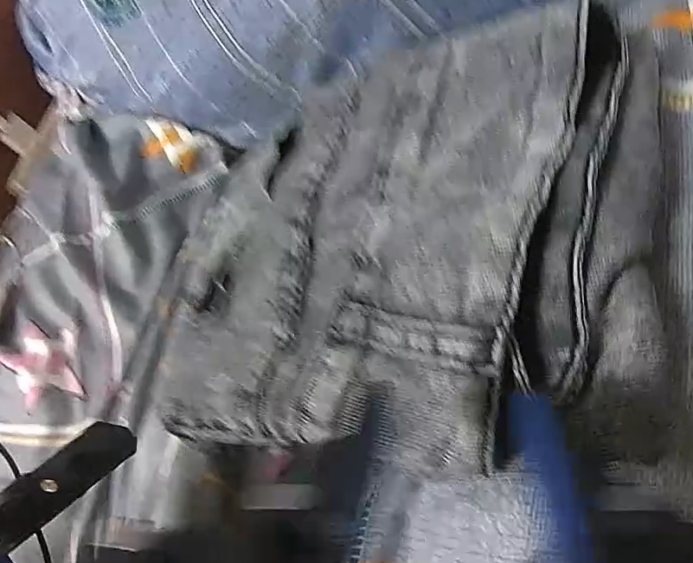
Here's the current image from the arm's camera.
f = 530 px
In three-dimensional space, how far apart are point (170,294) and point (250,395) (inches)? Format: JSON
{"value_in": 12.2}
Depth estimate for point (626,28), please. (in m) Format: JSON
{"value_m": 0.233}
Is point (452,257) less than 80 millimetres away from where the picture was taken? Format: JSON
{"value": false}
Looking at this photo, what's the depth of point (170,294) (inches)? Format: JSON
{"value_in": 18.6}
